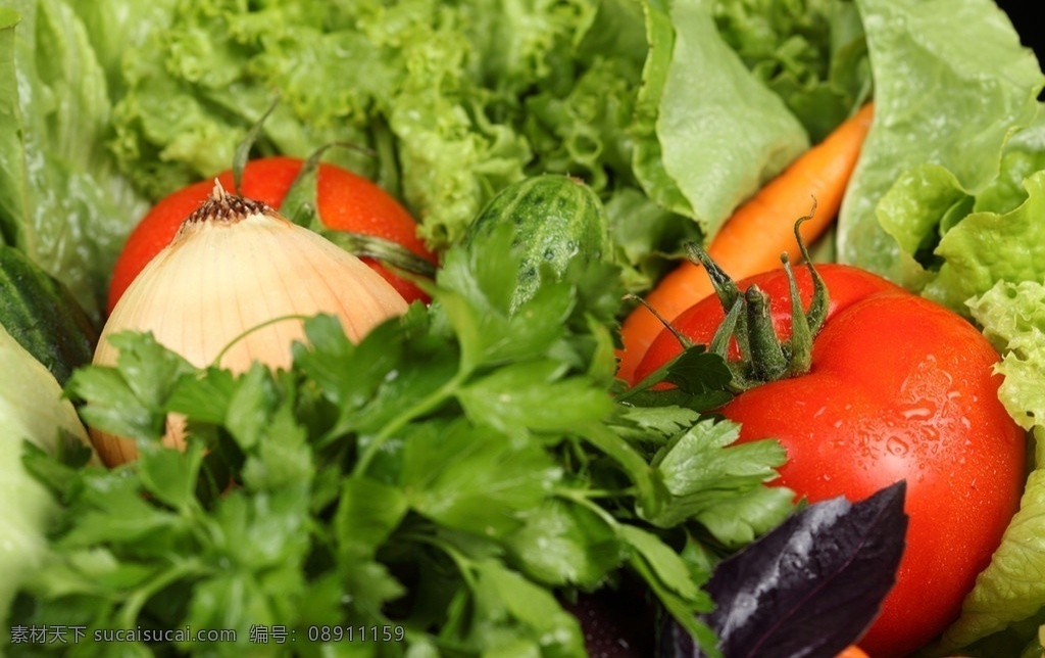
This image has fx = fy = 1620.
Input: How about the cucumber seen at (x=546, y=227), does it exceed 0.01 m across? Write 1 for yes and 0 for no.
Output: 1
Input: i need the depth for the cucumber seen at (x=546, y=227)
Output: Roughly 0.378 m.
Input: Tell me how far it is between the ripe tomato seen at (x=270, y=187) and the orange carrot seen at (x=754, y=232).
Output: Roughly 0.136 m.
